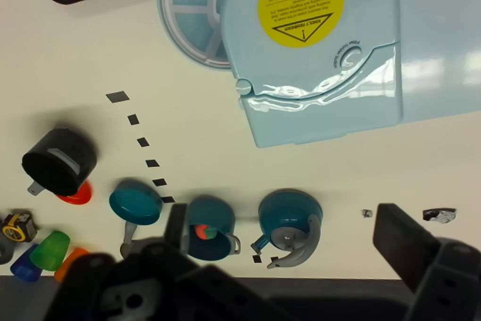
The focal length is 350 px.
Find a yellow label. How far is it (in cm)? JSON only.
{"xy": [298, 21], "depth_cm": 28.6}
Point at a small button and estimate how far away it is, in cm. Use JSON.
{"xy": [352, 55], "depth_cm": 29.2}
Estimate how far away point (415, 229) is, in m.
0.130
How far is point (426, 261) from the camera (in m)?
0.123
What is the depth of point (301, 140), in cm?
35.8
